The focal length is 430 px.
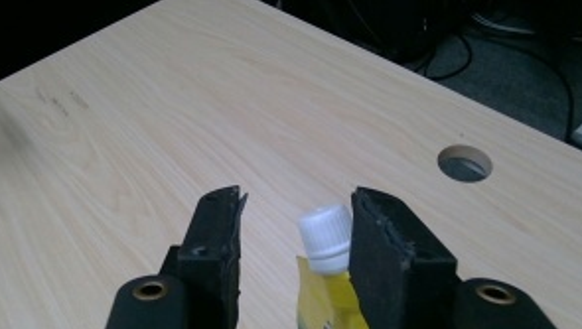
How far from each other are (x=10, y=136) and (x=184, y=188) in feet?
0.85

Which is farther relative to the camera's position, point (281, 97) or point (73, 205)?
point (281, 97)

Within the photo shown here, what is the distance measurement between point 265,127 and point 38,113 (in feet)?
1.00

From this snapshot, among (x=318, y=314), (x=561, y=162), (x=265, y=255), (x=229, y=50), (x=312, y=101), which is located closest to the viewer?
(x=318, y=314)

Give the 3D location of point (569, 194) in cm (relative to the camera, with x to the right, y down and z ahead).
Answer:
(24.3, 2.7, 39.6)

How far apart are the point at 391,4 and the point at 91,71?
1159 mm

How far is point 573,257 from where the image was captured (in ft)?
1.17

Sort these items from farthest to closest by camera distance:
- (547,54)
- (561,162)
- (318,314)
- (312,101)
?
(547,54), (312,101), (561,162), (318,314)

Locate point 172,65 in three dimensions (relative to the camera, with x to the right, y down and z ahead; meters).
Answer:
(-0.162, -0.134, 0.579)

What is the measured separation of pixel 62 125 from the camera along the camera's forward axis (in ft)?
1.69

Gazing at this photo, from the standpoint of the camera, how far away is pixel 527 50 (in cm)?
166.6

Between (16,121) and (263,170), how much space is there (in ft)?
1.13

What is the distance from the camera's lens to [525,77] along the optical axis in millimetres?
1565

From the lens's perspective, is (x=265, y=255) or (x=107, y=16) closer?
(x=265, y=255)

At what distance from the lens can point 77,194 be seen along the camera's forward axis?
1.430 ft

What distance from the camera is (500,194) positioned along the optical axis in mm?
401

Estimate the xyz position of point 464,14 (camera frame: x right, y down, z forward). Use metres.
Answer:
(0.638, -0.554, 1.680)

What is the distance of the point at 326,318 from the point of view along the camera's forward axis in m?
0.15

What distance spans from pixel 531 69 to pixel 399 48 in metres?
0.47

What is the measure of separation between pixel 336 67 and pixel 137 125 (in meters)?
0.25

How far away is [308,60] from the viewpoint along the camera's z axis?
560mm

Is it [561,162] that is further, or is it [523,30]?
[523,30]

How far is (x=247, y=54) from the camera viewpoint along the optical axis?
58.1cm
